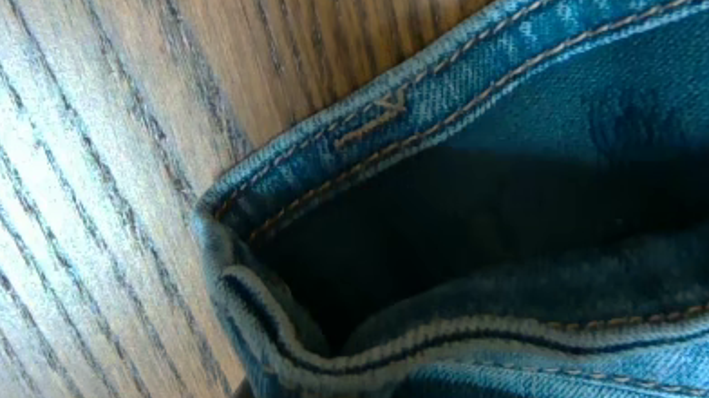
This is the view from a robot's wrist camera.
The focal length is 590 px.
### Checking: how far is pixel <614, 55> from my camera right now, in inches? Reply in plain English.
Pixel <614, 55> appears at a camera distance of 3.1 in.

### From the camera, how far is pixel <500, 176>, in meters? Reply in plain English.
Pixel <500, 176> lies at roughly 0.085 m from the camera.

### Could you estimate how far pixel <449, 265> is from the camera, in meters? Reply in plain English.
The distance between the lens and pixel <449, 265> is 0.091 m.

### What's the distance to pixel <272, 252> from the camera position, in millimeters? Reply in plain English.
In this image, the depth of pixel <272, 252> is roughly 89 mm.

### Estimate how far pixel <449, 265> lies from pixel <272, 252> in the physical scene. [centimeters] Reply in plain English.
Between pixel <272, 252> and pixel <449, 265>, the distance is 2.7 cm.

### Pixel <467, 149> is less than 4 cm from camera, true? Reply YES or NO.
NO.

